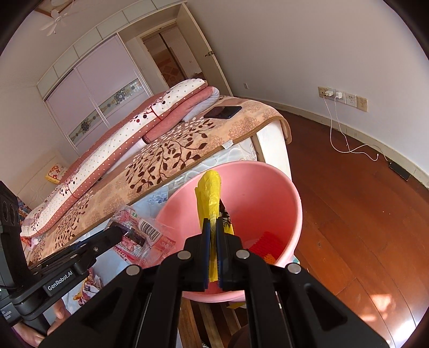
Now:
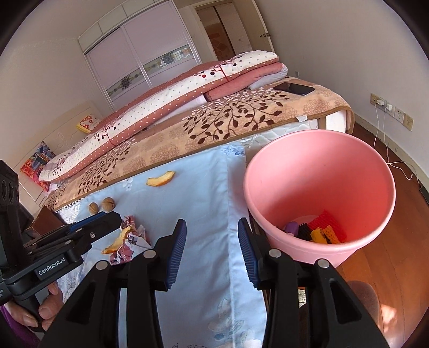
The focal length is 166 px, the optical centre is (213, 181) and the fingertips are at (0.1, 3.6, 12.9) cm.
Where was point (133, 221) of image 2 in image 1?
[91, 272]
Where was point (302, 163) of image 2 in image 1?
[223, 196]
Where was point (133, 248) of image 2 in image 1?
[89, 294]
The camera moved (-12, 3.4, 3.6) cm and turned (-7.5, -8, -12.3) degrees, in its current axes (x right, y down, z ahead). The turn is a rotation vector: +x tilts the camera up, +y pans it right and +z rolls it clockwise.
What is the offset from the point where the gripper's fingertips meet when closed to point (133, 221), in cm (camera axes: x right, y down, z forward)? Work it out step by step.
Match in image 1: (91, 272)
Lens distortion: too large to triangulate
Depth by eye ≈ 27.3 cm
Right of the camera ≈ -14.6 cm
Down from the camera ≈ 7.2 cm
Offset = (right, down, depth) − fingertips = (-14.6, 7.2, 27.3) − (0.1, 3.6, 12.9) = (-14.7, 3.6, 14.4) cm
Between the fingers? no
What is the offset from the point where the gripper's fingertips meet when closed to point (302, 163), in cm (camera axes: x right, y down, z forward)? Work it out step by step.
Match in image 1: (223, 196)
Lens distortion: too large to triangulate
Depth by eye ≈ 28.7 cm
Right of the camera ≈ 17.4 cm
Down from the camera ≈ -3.6 cm
Offset = (right, down, depth) − fingertips = (17.4, -3.6, 28.7) − (0.1, 3.6, 12.9) = (17.3, -7.2, 15.8) cm
Between the fingers? no
